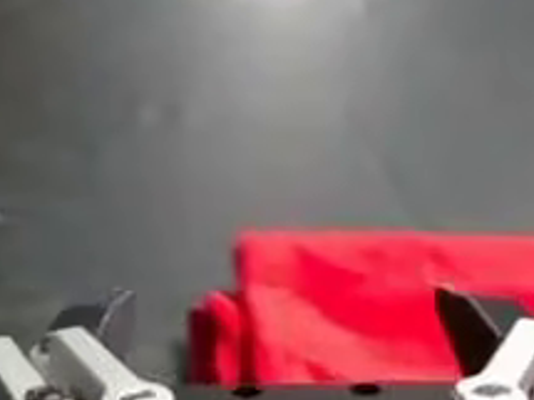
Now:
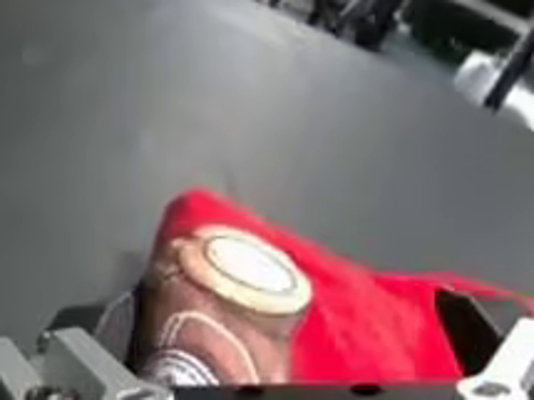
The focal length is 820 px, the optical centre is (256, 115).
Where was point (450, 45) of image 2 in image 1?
out of view
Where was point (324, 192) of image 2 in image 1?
[482, 128]
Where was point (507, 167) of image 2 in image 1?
out of view
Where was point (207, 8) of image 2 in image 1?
out of view
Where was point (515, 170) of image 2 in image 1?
out of view
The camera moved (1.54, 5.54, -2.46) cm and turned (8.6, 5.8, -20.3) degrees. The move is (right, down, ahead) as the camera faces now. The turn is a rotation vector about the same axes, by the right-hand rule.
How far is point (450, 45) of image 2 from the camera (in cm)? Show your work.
Same point in image 1: out of view, so can't triangulate
Depth ≈ 419.0 cm
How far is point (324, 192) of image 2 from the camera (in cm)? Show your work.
Same point in image 1: (482, 128)
Lens distortion: small
Corrected for the turn = (482, 128) rotated by (-8.6, -5.8, 20.3) degrees = (360, 312)
Parallax in y = 312 - 192 = 120 px
Pixels from centre = 312 - 115 = 197 px
Depth = (focal length * move down - pixels from centre * move ahead) / parallax = (820 * 5.54 - 197 * (-2.46)) / 120 = (4542.8 - (-484.62)) / 120 = 5027.42 / 120 = 41.9 cm
